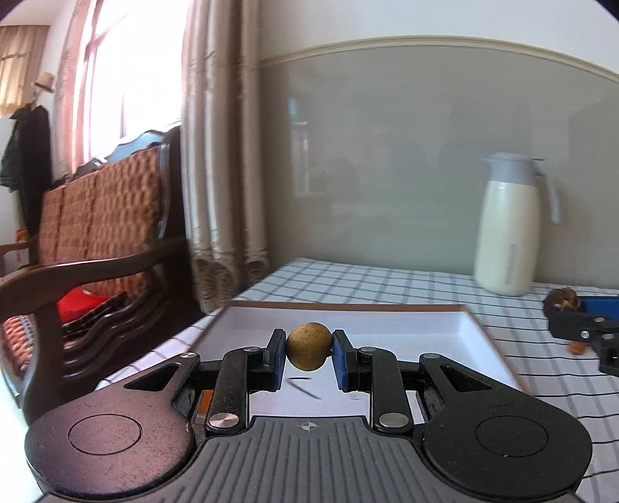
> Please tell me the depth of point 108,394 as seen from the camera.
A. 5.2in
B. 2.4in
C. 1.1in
B
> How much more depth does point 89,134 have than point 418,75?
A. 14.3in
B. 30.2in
B
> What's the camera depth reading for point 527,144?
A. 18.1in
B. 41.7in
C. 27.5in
A
